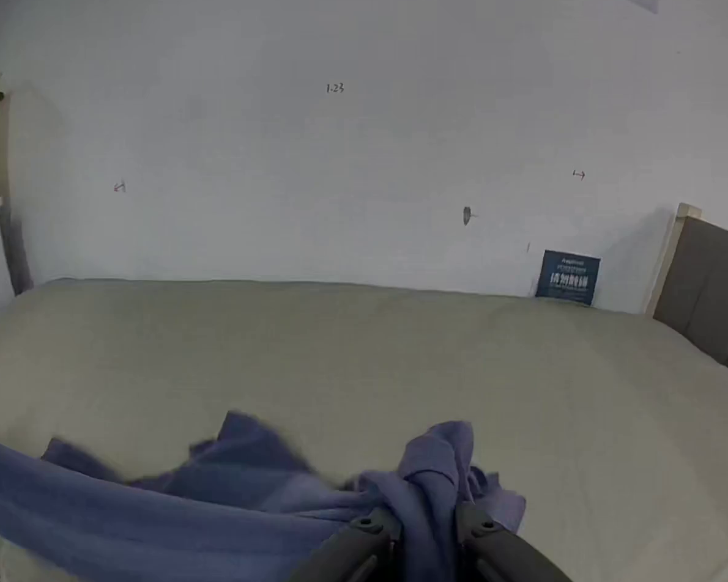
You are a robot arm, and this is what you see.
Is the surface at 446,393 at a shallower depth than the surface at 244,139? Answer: Yes
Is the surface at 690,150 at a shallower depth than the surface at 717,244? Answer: No
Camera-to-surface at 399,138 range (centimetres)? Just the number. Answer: 76.0
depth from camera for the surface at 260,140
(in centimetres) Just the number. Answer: 78.9
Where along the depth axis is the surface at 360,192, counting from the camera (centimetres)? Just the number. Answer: 81.2
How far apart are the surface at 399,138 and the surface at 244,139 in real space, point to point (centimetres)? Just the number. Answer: 37.1
